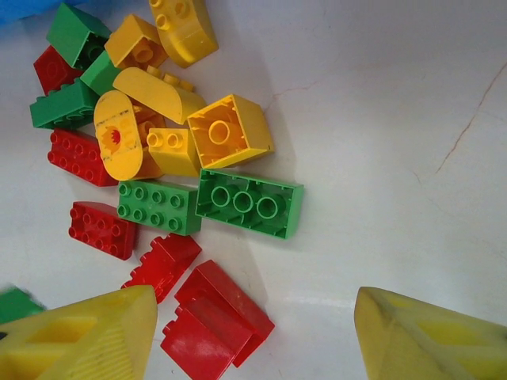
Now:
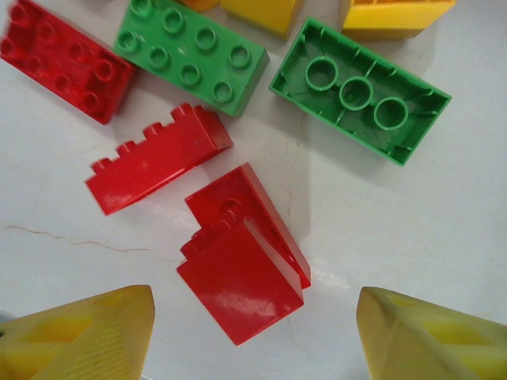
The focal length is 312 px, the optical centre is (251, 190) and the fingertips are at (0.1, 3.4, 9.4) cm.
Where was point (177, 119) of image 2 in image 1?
[153, 247]
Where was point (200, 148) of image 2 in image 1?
[166, 263]
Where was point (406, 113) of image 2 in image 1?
[275, 204]
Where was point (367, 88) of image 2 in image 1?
[248, 196]
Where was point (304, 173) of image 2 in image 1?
[249, 256]
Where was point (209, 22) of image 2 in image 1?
[157, 187]
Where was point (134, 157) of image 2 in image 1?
[138, 276]
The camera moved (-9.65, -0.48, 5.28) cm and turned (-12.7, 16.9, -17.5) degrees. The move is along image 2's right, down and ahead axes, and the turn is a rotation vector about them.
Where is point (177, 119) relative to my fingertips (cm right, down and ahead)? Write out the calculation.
In image 1: (153, 247)
Lens distortion: small
Corrected for the turn = (153, 247) rotated by (12.7, -16.9, 17.5) degrees = (36, 129)
Shift in x = 36 - 177 = -141 px
Pixels from centre = 36 - 251 = -215 px
Depth = (focal length * move right - pixels from centre * move ahead) / shift = (312 * (-9.65) - (-215) * 5.28) / (-141) = (-3010.8 - (-1135.2)) / (-141) = -1875.6 / (-141) = 13.3 cm
Right of the camera = (x - centre x) * depth / focal length = (177 - 251) * 13.3 / 312 = -3.2 cm
Down from the camera = (y - centre y) * depth / focal length = (119 - 190) * 13.3 / 312 = -3.0 cm
From the fingertips = (right, down, depth) - fingertips = (-3.2, -3.0, 13.3) - (0.1, 3.4, 9.4) = (-3.3, -6.4, 3.9) cm
Between the fingers? no
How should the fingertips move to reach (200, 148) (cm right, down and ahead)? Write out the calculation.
In image 1: (166, 263)
Lens distortion: small
Corrected for the turn = (166, 263) rotated by (12.7, -16.9, 17.5) degrees = (49, 151)
Shift in x = 49 - 200 = -151 px
Pixels from centre = 49 - 251 = -202 px
Depth = (focal length * move right - pixels from centre * move ahead) / shift = (312 * (-9.65) - (-202) * 5.28) / (-151) = (-3010.8 - (-1066.56)) / (-151) = -1944.24 / (-151) = 12.9 cm
Right of the camera = (x - centre x) * depth / focal length = (200 - 251) * 12.9 / 312 = -2.1 cm
Down from the camera = (y - centre y) * depth / focal length = (148 - 190) * 12.9 / 312 = -1.7 cm
From the fingertips = (right, down, depth) - fingertips = (-2.1, -1.7, 12.9) - (0.1, 3.4, 9.4) = (-2.2, -5.1, 3.5) cm
Between the fingers? no
